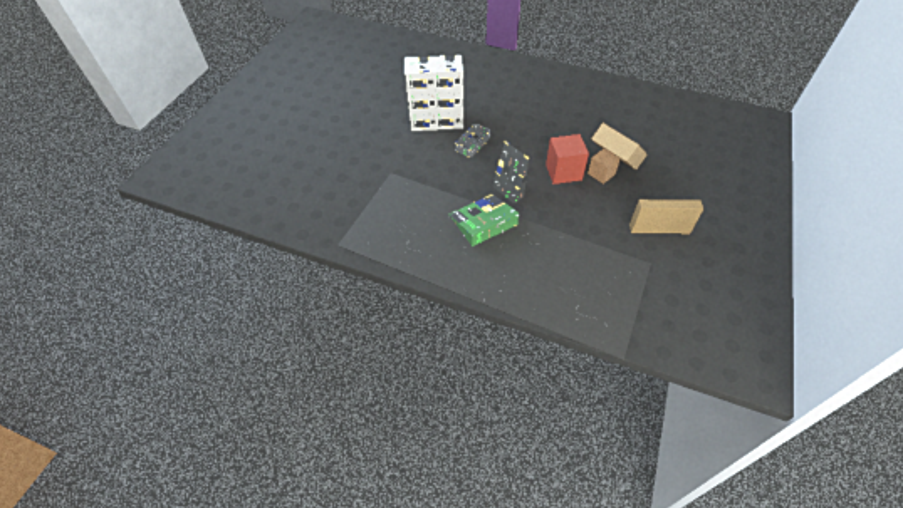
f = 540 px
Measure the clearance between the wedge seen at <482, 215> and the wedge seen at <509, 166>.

0.7 inches

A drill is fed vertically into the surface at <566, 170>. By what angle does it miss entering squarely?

90 degrees

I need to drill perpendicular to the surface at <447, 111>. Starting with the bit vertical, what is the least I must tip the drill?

90 degrees

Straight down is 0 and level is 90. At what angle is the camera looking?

34 degrees

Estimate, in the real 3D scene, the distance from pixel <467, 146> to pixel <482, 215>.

9.1 inches

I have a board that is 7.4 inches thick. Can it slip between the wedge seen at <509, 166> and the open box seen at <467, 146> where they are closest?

No

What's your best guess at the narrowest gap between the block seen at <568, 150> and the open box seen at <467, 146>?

6.1 inches

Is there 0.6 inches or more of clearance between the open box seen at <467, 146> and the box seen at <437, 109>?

Yes

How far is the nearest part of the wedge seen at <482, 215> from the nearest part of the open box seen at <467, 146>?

5.0 inches

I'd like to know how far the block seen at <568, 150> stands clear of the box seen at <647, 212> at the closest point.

6.0 inches

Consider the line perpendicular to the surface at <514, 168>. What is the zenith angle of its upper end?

76 degrees

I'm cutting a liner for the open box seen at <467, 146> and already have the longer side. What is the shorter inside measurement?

1.7 inches

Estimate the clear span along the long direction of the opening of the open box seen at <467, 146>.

3.3 inches

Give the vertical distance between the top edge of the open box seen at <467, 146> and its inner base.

0.8 inches

